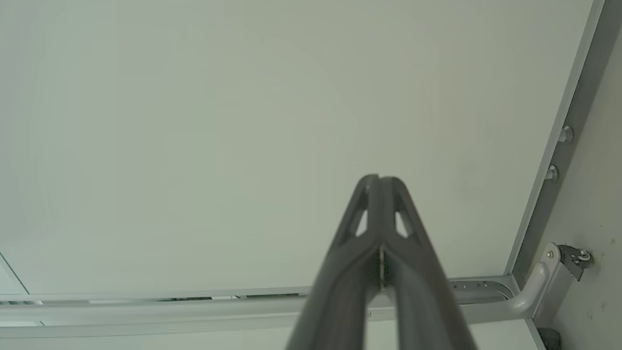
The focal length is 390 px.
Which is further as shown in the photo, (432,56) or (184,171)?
(184,171)

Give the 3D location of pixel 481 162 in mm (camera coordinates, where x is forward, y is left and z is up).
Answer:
(735, -341, 24)

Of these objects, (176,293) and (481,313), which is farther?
(176,293)

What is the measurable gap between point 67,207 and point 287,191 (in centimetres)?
42.2

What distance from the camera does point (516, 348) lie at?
75.5 cm

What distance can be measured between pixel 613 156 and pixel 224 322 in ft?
2.764

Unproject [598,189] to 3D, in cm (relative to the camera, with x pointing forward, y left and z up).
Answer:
(66.1, -54.5, -3.0)

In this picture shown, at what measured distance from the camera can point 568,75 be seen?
2.029 ft

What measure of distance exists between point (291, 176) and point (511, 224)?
0.509 meters

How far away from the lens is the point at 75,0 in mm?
585

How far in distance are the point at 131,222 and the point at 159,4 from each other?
0.444m

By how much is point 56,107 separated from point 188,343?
0.507 metres

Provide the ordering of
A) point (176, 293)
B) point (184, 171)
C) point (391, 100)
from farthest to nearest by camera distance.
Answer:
1. point (176, 293)
2. point (184, 171)
3. point (391, 100)

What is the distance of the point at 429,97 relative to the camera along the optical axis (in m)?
0.660

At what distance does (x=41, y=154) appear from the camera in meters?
0.739

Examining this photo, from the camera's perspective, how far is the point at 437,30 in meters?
0.592

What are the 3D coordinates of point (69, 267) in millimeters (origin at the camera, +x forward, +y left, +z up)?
(913, 516, -199)

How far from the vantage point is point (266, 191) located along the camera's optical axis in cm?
78.3

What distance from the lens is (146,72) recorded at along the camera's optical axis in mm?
647

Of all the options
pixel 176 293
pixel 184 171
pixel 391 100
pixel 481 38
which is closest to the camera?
pixel 481 38

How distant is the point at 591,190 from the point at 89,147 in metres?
0.933

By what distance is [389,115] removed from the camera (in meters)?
0.684

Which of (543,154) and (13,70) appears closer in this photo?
(13,70)
